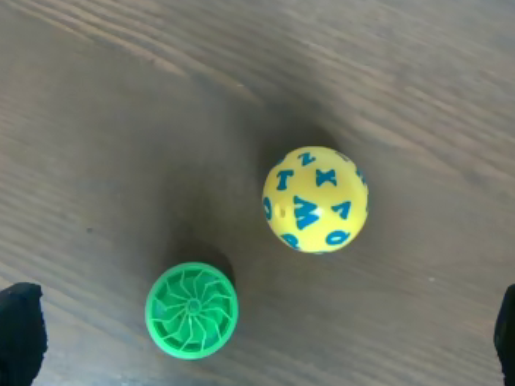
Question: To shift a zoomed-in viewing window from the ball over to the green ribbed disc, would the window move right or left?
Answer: left

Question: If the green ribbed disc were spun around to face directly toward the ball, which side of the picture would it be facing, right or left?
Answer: right

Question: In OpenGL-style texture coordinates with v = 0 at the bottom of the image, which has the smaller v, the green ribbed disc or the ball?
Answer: the green ribbed disc

